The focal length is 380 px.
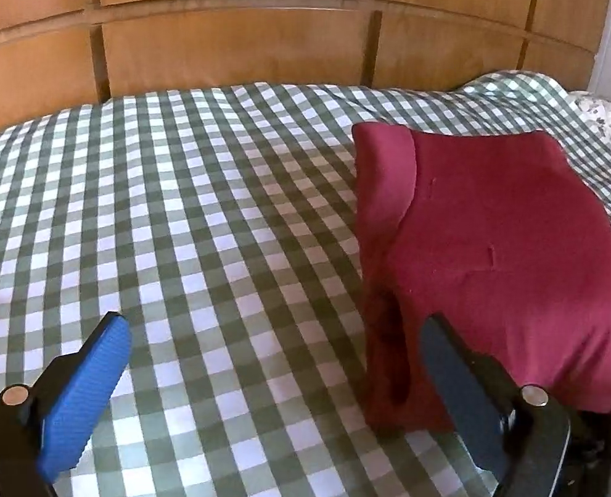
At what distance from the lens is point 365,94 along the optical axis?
0.477 m

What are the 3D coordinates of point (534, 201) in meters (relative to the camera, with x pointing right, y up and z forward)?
(0.169, 0.030, 0.242)

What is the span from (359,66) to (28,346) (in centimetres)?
56.8

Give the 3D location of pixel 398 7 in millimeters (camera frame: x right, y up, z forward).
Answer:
(154, 371, 498)

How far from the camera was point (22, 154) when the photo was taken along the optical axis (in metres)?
0.330

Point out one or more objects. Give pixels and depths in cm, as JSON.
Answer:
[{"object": "green-and-white checked bedcover", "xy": [92, 235], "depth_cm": 27.0}, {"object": "folded red garment", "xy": [499, 260], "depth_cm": 20.2}]

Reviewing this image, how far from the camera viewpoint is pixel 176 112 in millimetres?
411

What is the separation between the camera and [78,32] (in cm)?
35.6

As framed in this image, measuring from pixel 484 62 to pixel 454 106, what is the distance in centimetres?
23.7

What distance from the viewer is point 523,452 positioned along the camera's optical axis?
0.058 meters

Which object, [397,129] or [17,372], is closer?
[17,372]

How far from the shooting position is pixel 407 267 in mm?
183

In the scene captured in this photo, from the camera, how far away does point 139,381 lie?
0.194m

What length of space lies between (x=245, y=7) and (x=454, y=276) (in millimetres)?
433

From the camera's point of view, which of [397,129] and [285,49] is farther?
[285,49]

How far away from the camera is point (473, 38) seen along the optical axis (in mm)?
585

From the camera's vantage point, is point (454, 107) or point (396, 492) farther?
point (454, 107)

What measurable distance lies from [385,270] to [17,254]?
27.8 cm
